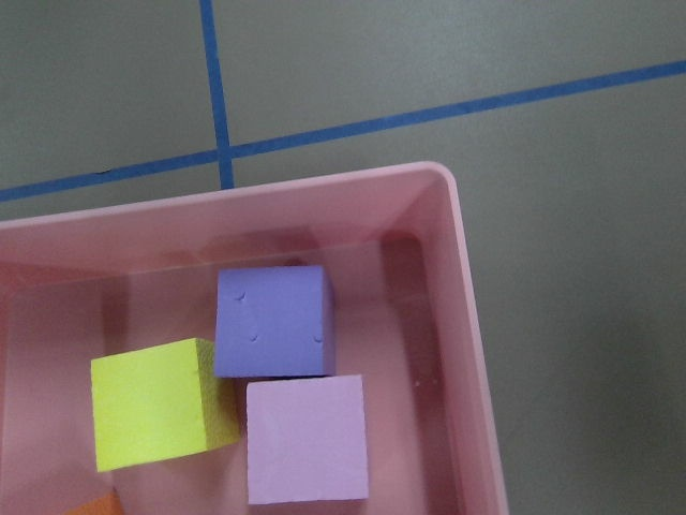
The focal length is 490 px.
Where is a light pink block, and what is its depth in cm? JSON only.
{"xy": [306, 423], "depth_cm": 24.5}
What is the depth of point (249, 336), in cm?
27.6
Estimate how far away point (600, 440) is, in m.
0.309
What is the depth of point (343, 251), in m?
0.346
